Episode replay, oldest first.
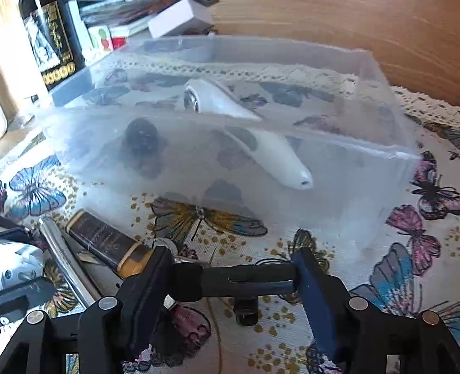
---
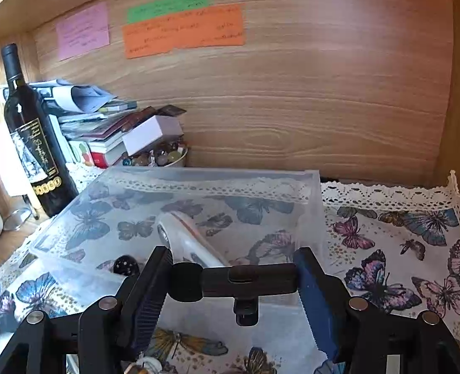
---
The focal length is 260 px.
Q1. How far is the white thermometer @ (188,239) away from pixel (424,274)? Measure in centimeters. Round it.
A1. 25 cm

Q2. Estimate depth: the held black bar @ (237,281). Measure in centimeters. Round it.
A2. 11 cm

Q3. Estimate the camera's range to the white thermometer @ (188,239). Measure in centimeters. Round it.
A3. 24 cm

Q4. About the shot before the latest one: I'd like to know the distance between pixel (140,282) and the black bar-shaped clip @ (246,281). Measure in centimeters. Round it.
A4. 4 cm

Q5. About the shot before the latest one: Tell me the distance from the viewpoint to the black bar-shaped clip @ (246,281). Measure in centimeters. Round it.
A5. 11 cm

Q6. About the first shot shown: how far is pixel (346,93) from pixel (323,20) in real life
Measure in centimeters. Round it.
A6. 12 cm

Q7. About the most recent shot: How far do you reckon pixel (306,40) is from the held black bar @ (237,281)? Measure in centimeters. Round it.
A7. 33 cm

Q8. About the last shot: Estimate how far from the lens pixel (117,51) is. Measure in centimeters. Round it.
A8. 38 cm

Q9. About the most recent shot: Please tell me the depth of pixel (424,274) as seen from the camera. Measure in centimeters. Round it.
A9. 20 cm

